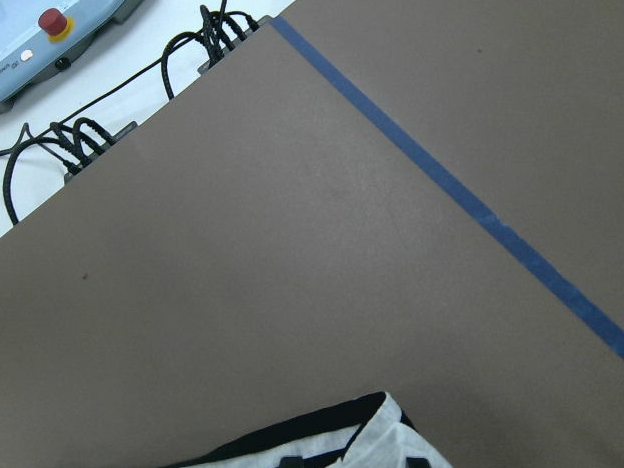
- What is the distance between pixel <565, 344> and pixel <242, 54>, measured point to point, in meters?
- around 0.287 m
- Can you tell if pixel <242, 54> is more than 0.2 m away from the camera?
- yes
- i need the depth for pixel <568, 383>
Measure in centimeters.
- around 21.4 cm
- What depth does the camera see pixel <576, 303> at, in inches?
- around 8.9 in
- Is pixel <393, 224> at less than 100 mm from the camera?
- no
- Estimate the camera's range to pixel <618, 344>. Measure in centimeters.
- around 21.4 cm
